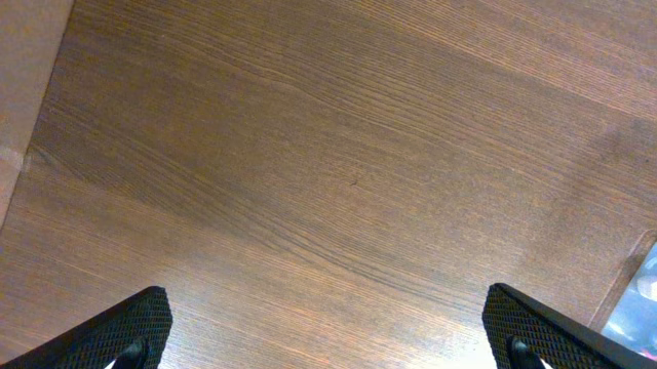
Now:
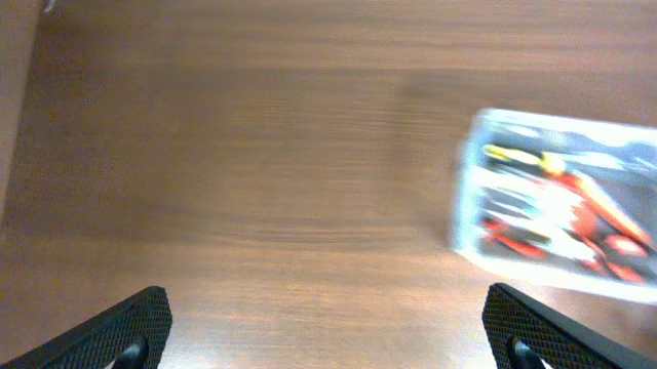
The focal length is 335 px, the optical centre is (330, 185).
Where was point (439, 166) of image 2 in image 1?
[613, 257]
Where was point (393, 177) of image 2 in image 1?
[549, 252]
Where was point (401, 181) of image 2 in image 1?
[558, 260]
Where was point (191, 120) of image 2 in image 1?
[312, 86]
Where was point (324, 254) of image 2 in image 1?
[432, 317]
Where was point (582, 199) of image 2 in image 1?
out of view
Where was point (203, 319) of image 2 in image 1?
[264, 343]
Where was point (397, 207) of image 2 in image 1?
[540, 290]
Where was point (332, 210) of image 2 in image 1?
[459, 267]
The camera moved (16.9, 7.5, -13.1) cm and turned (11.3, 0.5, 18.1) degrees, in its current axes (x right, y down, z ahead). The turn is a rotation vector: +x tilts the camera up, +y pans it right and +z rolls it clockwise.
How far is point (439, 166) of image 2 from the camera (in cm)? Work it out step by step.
Same point in image 1: (613, 257)
Lens distortion: small
Corrected for the turn = (613, 257) rotated by (-11.3, -0.5, -18.1) degrees = (637, 231)
Shift in x = 637 - 439 = 198 px
Pixels from centre = 637 - 330 = 307 px
Depth = (focal length * move right - pixels from centre * move ahead) / shift = (335 * 16.9 - 307 * (-13.1)) / 198 = (5661.5 - (-4021.7)) / 198 = 9683.2 / 198 = 48.9 cm
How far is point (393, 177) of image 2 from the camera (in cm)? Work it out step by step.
Same point in image 1: (549, 252)
Lens distortion: small
Corrected for the turn = (549, 252) rotated by (-11.3, -0.5, -18.1) degrees = (574, 247)
Shift in x = 574 - 393 = 181 px
Pixels from centre = 574 - 330 = 244 px
Depth = (focal length * move right - pixels from centre * move ahead) / shift = (335 * 16.9 - 244 * (-13.1)) / 181 = (5661.5 - (-3196.4)) / 181 = 8857.9 / 181 = 48.9 cm
